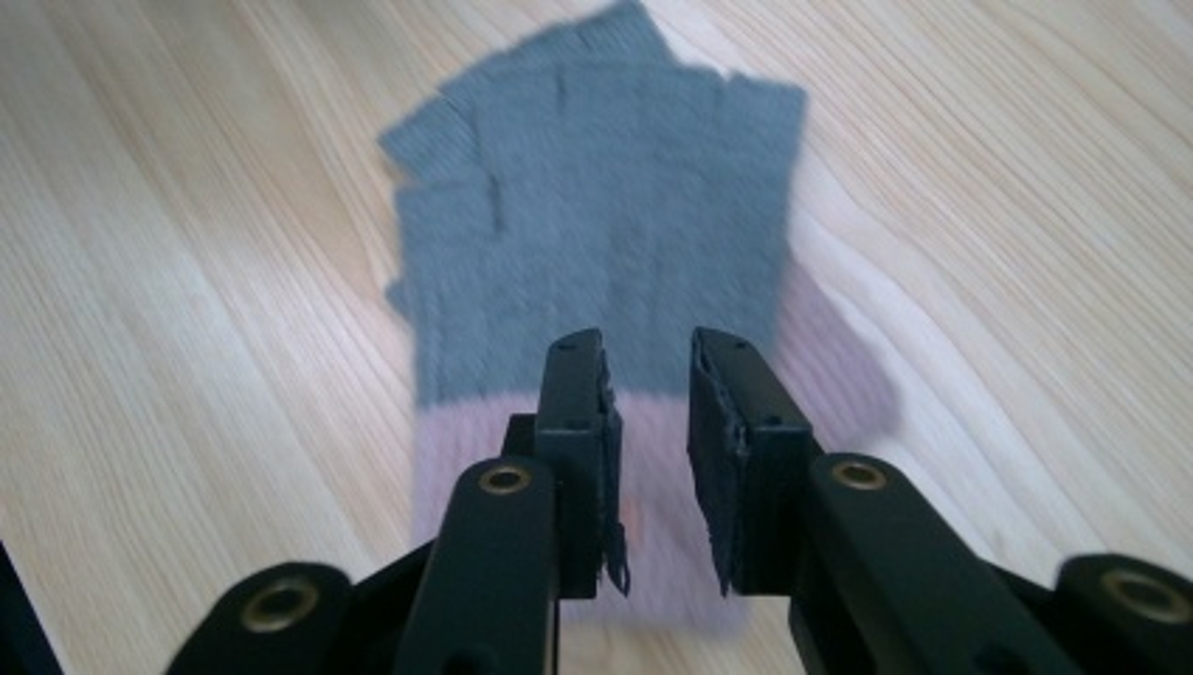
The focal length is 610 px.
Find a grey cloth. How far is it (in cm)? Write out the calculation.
Pixel: (611, 232)
Edge pixels: (403, 233), (783, 233)
Span in the image = 783 − 403 = 380 px
Real span ≈ 10.9 cm
Depth = focal length × real span ÷ span in the image = 610 × 10.9 ÷ 380 = 17.5 cm
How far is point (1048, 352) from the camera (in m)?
0.171
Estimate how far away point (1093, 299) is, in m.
0.174
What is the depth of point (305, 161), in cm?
19.0
